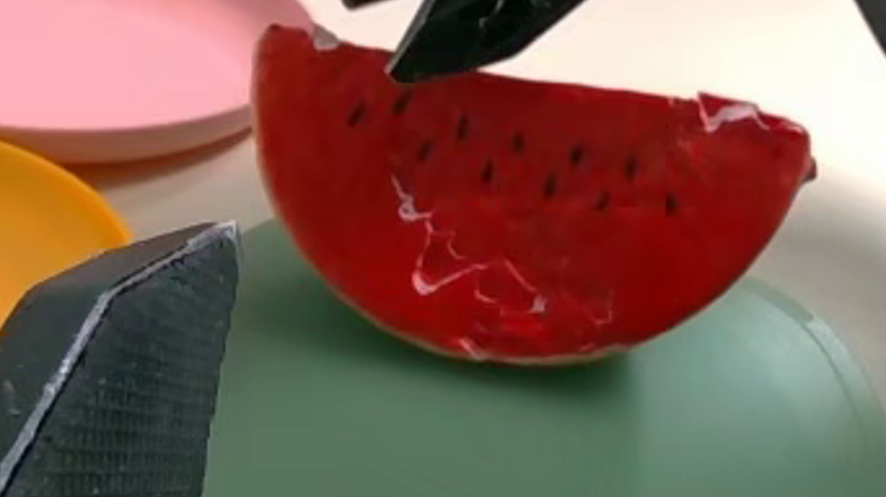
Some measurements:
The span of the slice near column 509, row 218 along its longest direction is 13.4cm.
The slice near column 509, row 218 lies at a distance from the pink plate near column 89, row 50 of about 23.3cm.
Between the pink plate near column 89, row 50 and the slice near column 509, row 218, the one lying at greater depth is the pink plate.
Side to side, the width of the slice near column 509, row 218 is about 7.7cm.
